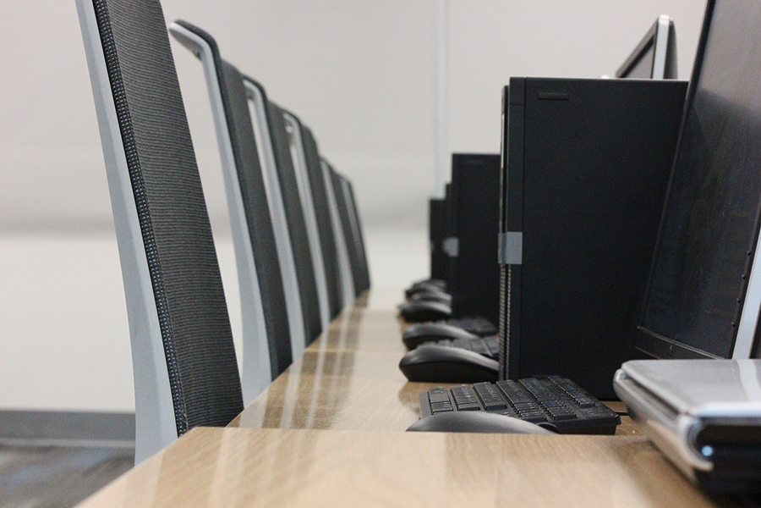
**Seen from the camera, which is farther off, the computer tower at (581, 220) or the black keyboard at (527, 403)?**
the computer tower

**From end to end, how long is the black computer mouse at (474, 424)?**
Probably 11.2 centimetres.

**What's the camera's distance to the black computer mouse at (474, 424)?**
Roughly 88.5 centimetres from the viewpoint.

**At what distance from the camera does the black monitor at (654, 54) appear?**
Looks like 128.5 centimetres.

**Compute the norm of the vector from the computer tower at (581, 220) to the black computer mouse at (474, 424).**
About 34.5 centimetres.

